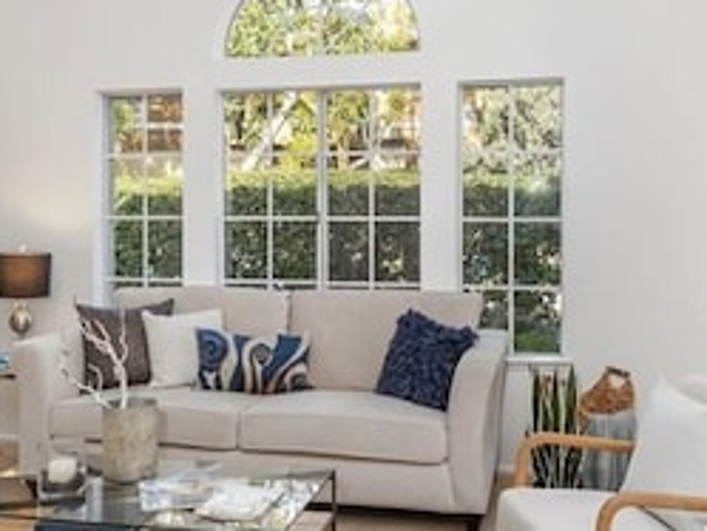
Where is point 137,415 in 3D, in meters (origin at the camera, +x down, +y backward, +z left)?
(0.52, -3.03, 0.75)

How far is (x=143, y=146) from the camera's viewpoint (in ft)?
16.8

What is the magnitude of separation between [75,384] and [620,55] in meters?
3.22

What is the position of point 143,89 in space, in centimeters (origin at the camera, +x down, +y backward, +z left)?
(-105, -499, 123)

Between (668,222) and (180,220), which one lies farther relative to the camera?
(180,220)

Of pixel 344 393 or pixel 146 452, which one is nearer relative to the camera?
pixel 146 452

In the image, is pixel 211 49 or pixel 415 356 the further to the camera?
pixel 211 49

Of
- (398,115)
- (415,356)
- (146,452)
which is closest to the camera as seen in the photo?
(146,452)

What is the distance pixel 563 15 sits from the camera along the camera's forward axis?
428cm

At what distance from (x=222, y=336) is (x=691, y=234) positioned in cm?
242

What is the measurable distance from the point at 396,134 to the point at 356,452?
6.08 ft

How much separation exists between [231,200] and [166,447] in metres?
1.61

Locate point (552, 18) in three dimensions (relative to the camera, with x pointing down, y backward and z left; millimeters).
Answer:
(-1301, -4296, -1051)

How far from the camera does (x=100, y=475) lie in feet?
10.5

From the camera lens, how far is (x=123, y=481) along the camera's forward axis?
9.97ft

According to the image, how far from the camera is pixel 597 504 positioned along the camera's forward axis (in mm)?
2782

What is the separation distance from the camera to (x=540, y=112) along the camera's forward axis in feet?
14.7

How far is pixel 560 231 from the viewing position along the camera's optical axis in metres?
4.43

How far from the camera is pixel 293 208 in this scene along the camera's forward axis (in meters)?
4.89

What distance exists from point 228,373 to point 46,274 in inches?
55.0

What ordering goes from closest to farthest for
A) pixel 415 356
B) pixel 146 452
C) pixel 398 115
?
1. pixel 146 452
2. pixel 415 356
3. pixel 398 115

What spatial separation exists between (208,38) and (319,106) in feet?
2.47

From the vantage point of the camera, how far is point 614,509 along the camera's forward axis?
233 centimetres
